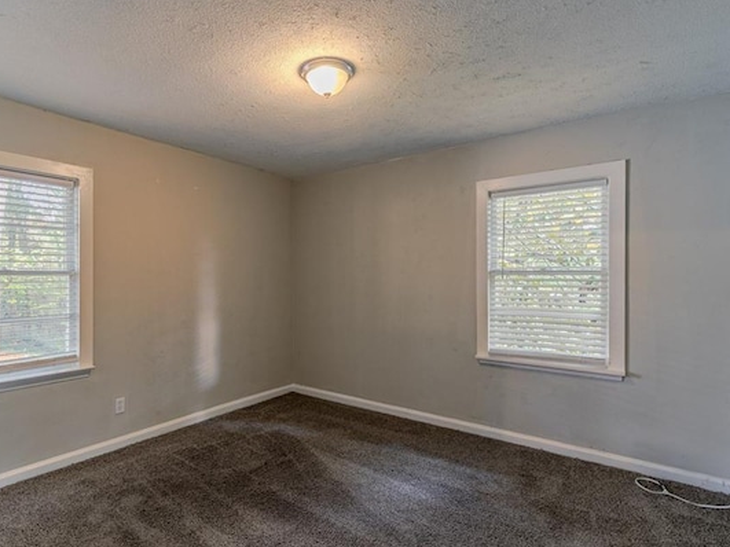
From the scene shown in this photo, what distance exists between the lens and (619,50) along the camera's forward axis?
217 cm

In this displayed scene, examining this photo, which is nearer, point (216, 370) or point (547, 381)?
point (547, 381)

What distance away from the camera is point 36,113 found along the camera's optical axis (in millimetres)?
2688

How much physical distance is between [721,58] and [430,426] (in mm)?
3099

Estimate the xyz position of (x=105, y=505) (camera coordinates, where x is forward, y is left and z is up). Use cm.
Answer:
(234, 150, -133)

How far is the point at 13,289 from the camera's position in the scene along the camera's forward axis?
260 cm

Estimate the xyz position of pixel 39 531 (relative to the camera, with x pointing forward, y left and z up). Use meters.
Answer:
(2.09, 1.69, -1.34)

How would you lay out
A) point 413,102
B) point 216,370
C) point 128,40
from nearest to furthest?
point 128,40 → point 413,102 → point 216,370

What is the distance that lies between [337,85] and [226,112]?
3.19ft

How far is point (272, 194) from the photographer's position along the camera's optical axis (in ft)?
14.9

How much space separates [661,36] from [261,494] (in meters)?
3.19

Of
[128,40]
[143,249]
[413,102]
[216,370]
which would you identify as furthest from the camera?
[216,370]

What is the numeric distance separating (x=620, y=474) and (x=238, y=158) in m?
3.90

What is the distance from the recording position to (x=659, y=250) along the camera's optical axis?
2.83 metres

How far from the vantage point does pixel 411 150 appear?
3.76 m

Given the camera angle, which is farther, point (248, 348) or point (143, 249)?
point (248, 348)

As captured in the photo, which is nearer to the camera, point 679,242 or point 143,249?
point 679,242

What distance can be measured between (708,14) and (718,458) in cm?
244

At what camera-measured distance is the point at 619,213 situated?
9.59ft

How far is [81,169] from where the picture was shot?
2.91m

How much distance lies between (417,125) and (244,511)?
278 centimetres

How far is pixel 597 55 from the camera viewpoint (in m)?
2.22

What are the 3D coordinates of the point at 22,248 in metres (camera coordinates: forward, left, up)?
(2.63, 2.22, 0.16)
